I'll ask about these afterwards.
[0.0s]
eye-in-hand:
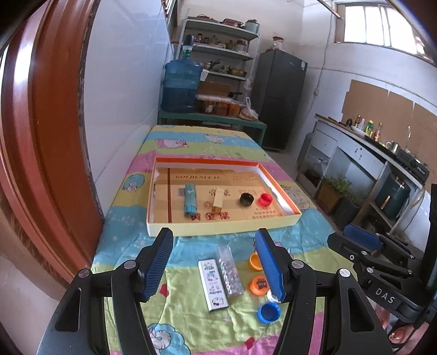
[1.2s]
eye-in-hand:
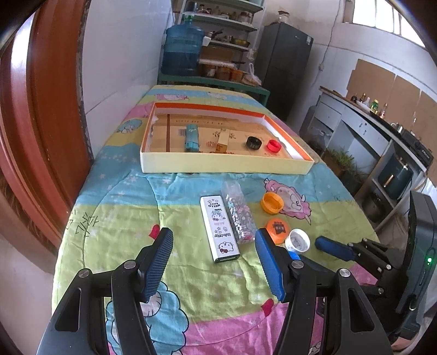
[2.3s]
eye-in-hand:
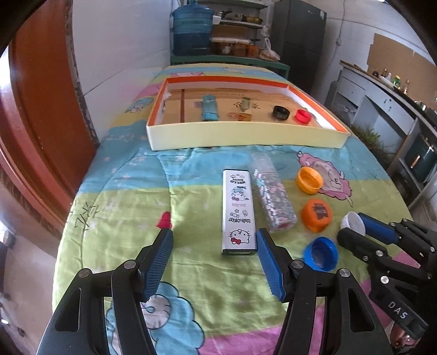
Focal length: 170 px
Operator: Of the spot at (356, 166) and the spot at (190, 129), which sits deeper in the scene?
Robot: spot at (356, 166)
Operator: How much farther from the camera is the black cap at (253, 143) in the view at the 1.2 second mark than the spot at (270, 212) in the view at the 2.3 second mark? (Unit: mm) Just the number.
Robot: 189
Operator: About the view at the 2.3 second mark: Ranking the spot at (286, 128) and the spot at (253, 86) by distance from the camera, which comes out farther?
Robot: spot at (253, 86)
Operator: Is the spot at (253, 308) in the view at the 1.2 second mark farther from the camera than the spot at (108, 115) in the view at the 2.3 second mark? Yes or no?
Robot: No.
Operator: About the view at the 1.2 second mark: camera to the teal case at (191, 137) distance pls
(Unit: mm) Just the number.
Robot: 282
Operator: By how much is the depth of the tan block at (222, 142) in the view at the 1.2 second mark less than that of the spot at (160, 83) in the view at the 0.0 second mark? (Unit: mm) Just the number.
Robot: 586
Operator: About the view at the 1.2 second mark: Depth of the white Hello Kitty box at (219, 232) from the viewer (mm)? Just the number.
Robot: 168
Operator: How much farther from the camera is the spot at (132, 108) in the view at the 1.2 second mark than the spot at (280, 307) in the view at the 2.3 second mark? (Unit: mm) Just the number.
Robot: 323
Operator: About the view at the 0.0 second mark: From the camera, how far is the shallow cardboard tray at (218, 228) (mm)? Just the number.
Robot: 277
